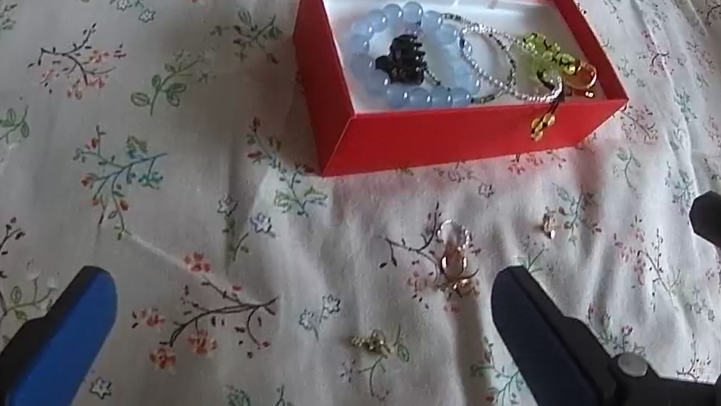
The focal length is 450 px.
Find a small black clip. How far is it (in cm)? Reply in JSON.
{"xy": [402, 60], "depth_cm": 19.6}
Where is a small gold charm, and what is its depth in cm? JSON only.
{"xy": [543, 124], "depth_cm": 19.5}
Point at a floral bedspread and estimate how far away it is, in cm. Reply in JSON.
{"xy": [65, 36], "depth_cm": 22.8}
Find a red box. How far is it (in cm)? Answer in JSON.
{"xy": [455, 131], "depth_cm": 19.7}
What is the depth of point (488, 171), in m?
0.231
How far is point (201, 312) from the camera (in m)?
0.171
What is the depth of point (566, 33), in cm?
24.5
